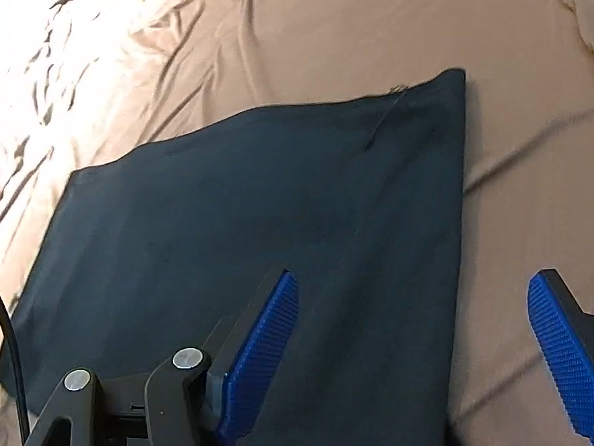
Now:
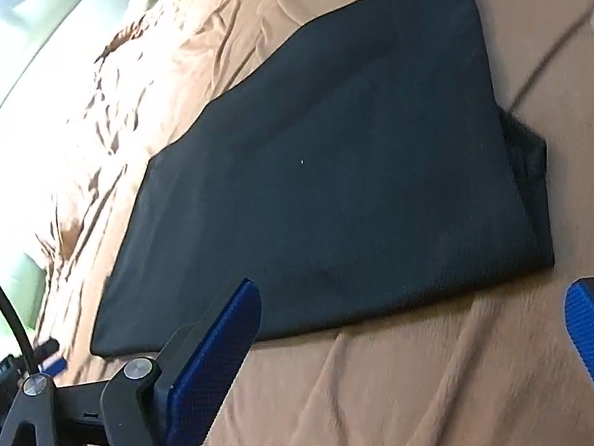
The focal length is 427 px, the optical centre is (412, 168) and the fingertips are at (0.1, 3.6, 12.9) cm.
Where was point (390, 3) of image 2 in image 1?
[356, 153]
